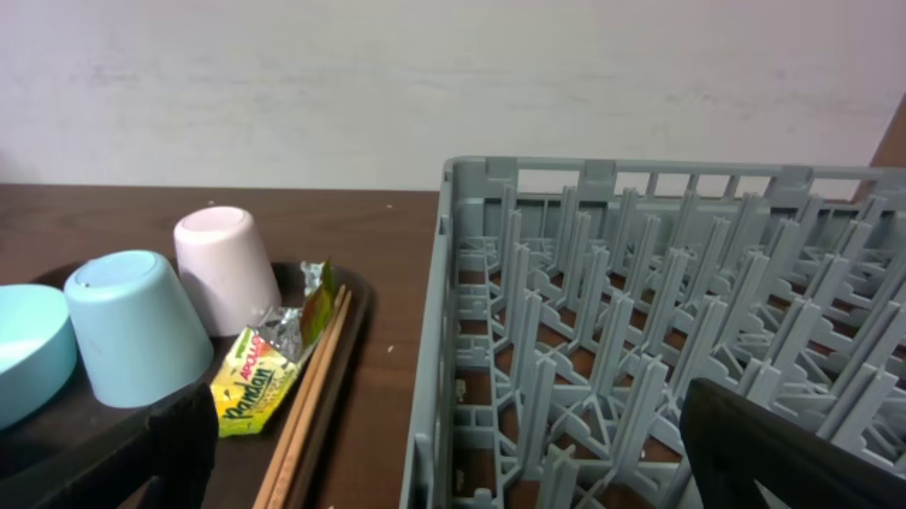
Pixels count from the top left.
Annotating this image, I draw a line starting at the gripper and ending at the snack wrapper. Does it head left or right?
[a] right
[b] left
[b]

From the camera's view, which way should the gripper move to get away from the blue cup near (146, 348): right or left?
[a] left
[b] right
[b]

Which of the gripper's sides, left or right, faces the blue cup from the wrist camera's view?
[a] right
[b] left
[b]

